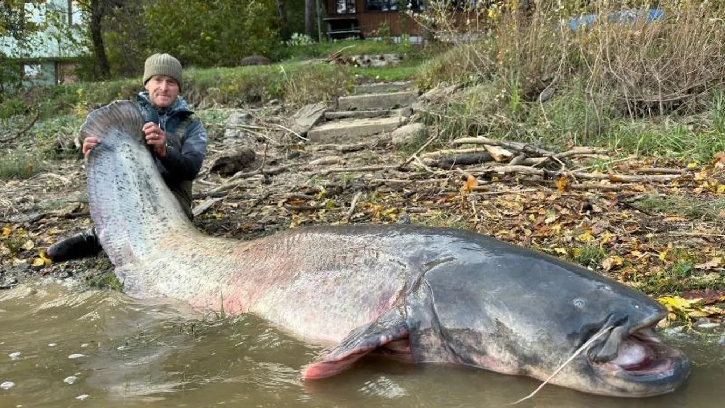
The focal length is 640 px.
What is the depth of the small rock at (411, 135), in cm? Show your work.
Edges: (391, 138), (427, 129)
Real size ≈ 42.0 cm
Size in pixels = sqrt((427 - 391)^2 + (138 - 129)^2) = 37 px
Distance from the camera = focal length * real size / size in pixels = 640 * 42.0 / 37 = 726.5 cm
